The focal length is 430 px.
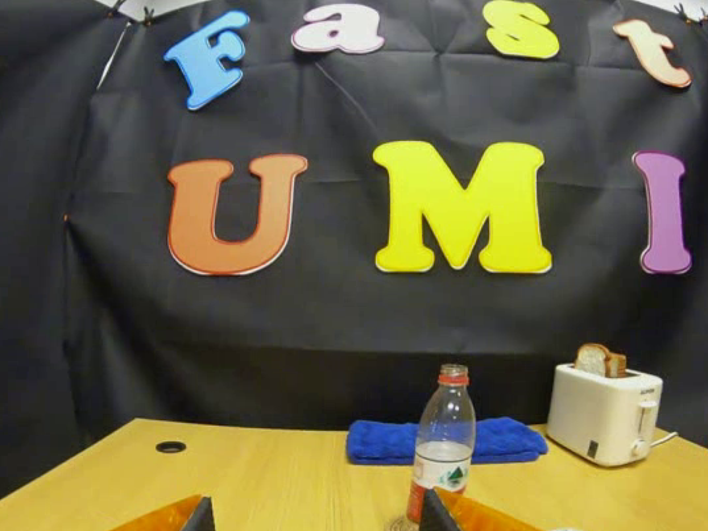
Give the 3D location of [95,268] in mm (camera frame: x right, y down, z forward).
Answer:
(-519, -11, 731)

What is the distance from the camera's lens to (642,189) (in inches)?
27.17

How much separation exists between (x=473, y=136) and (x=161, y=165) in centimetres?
64.4

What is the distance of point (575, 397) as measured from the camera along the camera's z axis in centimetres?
59.8

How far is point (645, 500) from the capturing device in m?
0.362

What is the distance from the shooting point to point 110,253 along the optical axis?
733mm

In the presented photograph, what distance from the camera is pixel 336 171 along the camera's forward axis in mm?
798

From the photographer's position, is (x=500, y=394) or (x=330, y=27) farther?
(x=330, y=27)

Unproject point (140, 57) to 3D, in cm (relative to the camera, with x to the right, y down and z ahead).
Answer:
(-52.5, -64.1, 85.4)

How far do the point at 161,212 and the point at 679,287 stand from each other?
1.072m

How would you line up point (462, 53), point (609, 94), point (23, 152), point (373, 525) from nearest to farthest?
point (373, 525), point (23, 152), point (609, 94), point (462, 53)

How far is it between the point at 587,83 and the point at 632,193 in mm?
299

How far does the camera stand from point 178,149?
2.687 feet

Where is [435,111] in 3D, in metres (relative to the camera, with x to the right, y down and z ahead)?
(0.170, -0.363, 0.796)

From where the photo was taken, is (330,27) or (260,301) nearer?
(260,301)

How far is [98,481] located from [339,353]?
1.518 feet

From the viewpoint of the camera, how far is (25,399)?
56.5 cm

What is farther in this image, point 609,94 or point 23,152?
point 609,94

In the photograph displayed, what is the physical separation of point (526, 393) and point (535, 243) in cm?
32.4

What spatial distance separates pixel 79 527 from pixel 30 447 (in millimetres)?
435

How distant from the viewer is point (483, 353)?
71.3cm

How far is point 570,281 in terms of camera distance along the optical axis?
0.720m

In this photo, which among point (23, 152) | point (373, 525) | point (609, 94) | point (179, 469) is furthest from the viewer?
point (609, 94)
